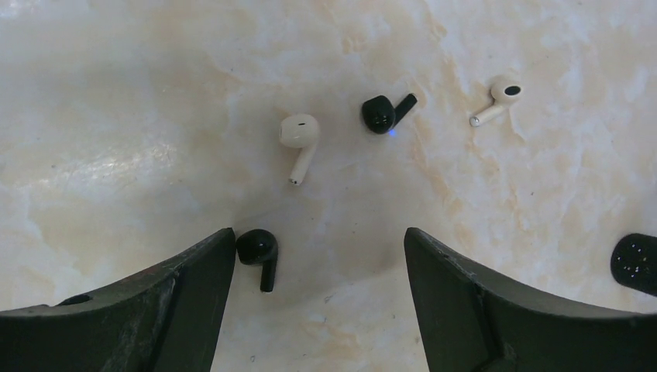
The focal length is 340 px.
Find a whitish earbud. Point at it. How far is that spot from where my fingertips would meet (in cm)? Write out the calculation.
Where the fingertips would meet: at (319, 234), depth: about 14.9 cm
Whitish earbud: at (300, 127), depth: about 14.4 cm
Ahead = object depth - fingertip depth = 14.4 - 14.9 = -0.5 cm
Right of the fingertips: about -0.8 cm
Down from the fingertips: about -4.7 cm
Distance = sqrt(ahead^2 + right^2 + down^2) = sqrt((-0.5)^2 + (-0.8)^2 + (-4.7)^2) = 4.8 cm
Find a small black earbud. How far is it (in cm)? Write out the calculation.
Position in the image: (256, 243)
Edges: (240, 260), (276, 260)
Span in pixels = 276 - 240 = 36 px
Real span: about 1.7 cm
Distance from the camera = focal length * real span / span in pixels = 340 * 1.7 / 36 = 16.1 cm
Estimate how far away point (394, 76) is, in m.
0.168
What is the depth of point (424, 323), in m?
0.119
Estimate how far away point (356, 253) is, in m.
0.172
